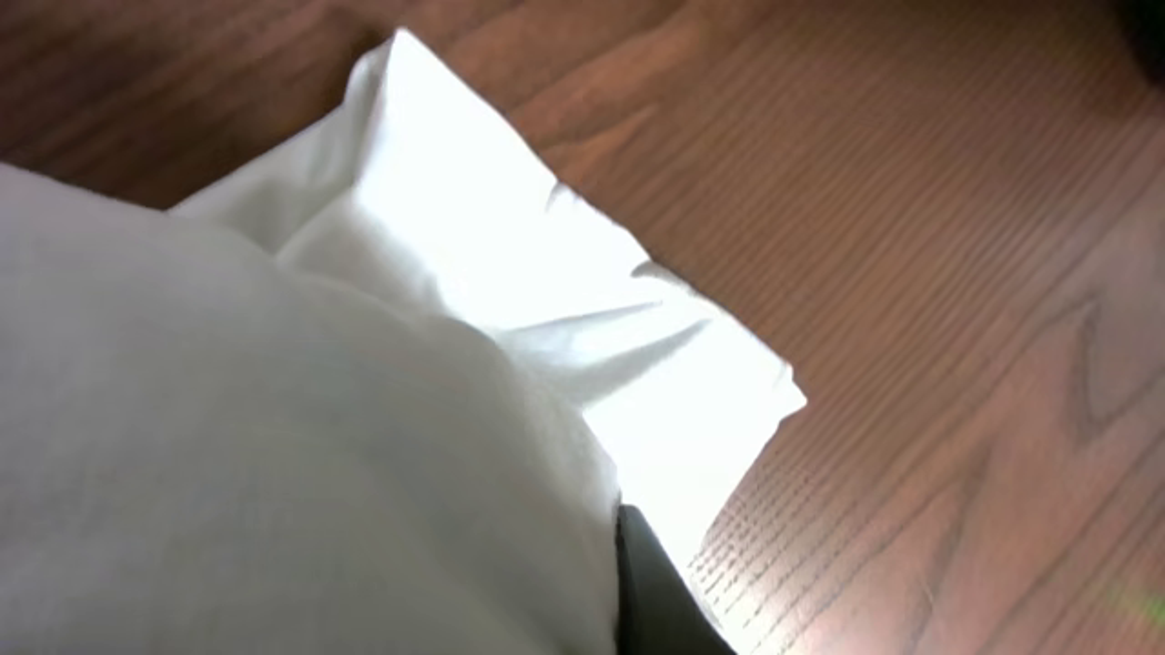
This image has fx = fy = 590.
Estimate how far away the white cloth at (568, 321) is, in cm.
18.1
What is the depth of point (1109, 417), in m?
0.249
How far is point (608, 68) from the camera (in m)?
0.189
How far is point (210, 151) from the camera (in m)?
0.156
